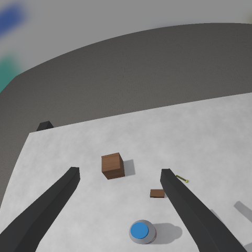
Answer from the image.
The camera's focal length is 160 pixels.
How far off is the block at (157,193) from whoever took this picture? Report lengths in centimeters. A rough figure will do.
35 cm
please estimate depth for point (30,130)
Report lengths in centimeters. A rough figure will do.
184 cm
When you look at this photo, can you tell me which of the two, the bolt at (182,178) or the bottle at (142,232), is positioned farther away from the camera that took it?
the bolt
depth from camera for point (235,80)
Report lengths in centimeters. A rough figure will do.
154 cm
In this picture, how far from the camera is point (211,48)? Report lengths in centimeters. A rough figure will do.
222 cm
Looking at this photo, what's the depth of point (113,219)? Report lengths in centimeters. A rough figure will do.
34 cm
Point (234,222): less than 10 cm from camera?
no
